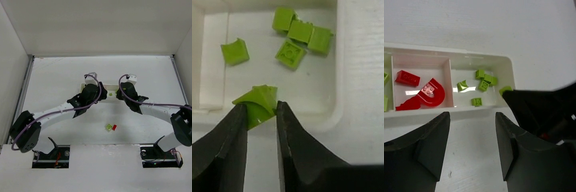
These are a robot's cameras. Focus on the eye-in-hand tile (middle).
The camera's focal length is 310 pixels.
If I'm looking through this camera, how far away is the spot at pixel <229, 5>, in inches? 9.3 in
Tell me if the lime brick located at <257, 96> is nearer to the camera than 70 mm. Nope
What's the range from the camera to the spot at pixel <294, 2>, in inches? 8.9 in
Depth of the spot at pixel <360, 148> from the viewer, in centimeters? 22.3 cm
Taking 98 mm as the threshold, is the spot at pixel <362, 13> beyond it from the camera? Yep
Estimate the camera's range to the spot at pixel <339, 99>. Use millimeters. 168 mm
